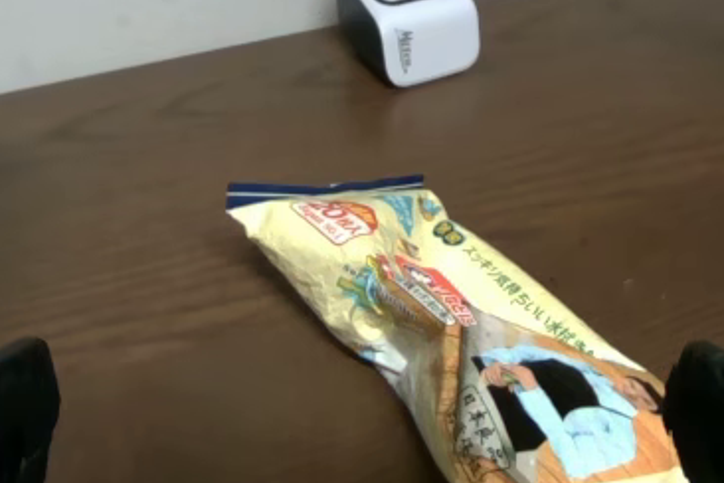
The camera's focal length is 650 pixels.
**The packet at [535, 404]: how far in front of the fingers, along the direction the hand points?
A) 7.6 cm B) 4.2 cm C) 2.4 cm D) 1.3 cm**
A

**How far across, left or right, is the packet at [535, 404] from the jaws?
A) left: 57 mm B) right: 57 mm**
B

